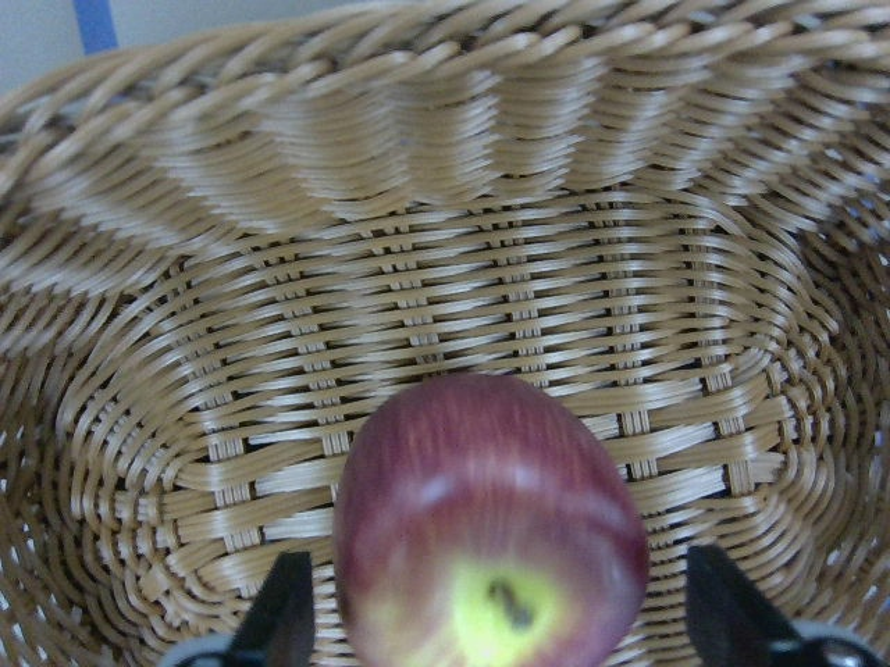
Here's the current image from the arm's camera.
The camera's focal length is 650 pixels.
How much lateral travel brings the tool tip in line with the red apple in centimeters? left: 0.3 cm
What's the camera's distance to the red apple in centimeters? 13.3 cm
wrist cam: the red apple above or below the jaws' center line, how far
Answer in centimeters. up: 1.9 cm
